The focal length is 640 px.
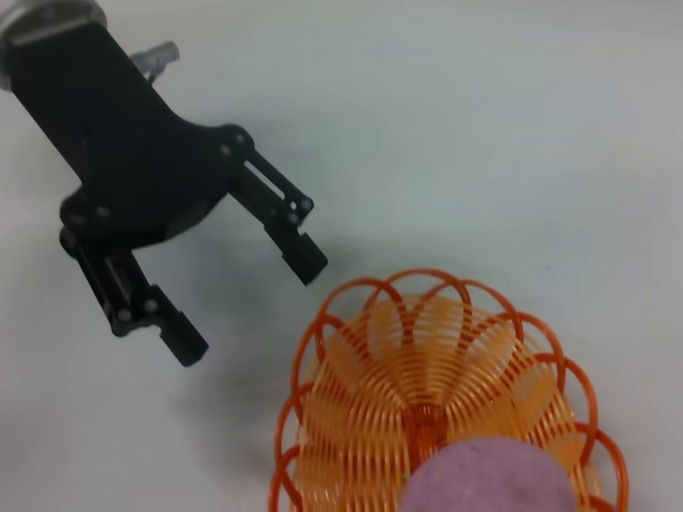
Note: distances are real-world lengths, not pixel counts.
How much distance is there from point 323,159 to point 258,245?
0.254 ft

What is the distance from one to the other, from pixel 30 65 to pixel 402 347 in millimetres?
196

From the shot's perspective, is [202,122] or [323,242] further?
[202,122]

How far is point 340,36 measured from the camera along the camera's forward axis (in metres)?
0.485

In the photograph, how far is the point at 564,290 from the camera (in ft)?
1.099

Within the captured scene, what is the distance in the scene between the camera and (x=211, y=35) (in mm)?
491

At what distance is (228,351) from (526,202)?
18.8 cm

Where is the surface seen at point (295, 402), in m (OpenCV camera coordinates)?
(-0.021, 0.057, 0.255)

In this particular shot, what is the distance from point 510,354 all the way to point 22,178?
0.306 meters

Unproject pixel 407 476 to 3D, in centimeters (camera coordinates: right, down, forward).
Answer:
(2.4, 9.0, 26.6)

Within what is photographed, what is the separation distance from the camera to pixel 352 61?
46.5 cm

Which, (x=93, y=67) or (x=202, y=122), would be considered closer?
(x=93, y=67)

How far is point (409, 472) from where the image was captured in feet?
0.870

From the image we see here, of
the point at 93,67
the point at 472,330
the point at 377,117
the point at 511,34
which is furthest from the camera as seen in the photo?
the point at 511,34

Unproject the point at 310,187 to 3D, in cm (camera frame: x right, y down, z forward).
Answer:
(-2.3, -4.2, 38.7)

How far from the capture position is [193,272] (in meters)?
0.349

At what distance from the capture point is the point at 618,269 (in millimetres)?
342

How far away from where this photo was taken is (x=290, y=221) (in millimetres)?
278

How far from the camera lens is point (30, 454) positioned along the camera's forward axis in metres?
0.287

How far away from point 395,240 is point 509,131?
0.117m

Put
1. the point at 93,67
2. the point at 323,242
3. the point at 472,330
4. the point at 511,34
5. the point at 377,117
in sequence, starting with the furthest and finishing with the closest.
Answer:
the point at 511,34 → the point at 377,117 → the point at 323,242 → the point at 472,330 → the point at 93,67

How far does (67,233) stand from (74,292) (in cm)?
11.1
